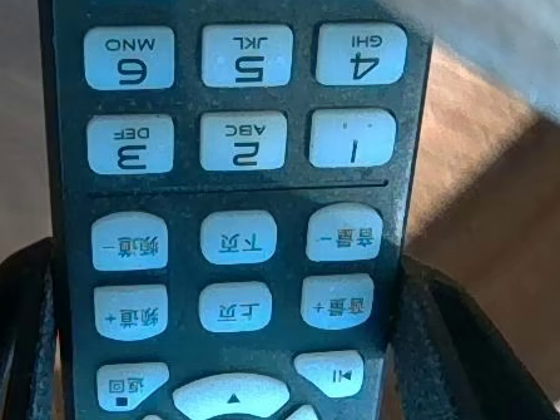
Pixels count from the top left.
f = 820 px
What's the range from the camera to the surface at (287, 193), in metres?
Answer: About 0.117 metres.
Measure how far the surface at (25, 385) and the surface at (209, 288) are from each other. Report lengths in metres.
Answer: About 0.032 metres.
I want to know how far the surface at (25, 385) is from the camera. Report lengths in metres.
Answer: About 0.095 metres.
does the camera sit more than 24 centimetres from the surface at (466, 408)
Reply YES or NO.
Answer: NO.
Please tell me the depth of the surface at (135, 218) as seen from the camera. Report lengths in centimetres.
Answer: About 11.3 centimetres.
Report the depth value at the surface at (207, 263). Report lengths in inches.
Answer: About 4.6 inches.
